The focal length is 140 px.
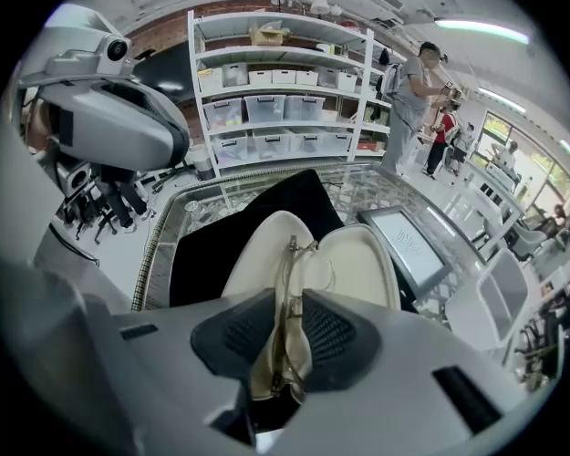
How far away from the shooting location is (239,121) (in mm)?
1224

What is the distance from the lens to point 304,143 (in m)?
1.490

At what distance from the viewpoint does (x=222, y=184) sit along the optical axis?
0.299 meters

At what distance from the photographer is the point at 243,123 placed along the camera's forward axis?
49.16 inches

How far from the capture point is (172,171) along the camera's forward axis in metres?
1.627

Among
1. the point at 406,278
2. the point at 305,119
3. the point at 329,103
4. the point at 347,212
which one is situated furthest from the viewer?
the point at 329,103

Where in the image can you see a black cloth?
(212,248)

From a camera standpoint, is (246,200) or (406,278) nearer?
(406,278)

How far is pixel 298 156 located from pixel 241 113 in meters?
0.866

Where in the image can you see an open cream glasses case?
(357,256)

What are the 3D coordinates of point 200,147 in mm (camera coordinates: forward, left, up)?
(1348, 1040, 966)

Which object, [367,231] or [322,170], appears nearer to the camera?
[367,231]

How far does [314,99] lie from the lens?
1121mm

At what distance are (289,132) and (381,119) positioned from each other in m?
1.707

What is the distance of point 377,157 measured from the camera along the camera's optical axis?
6.727 feet

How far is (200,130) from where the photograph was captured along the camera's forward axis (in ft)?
4.955

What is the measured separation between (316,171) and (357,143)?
86.20 inches

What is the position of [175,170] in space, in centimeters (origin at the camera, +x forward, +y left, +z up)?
(164.1, 166.1, 85.2)

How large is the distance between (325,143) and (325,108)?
771 mm
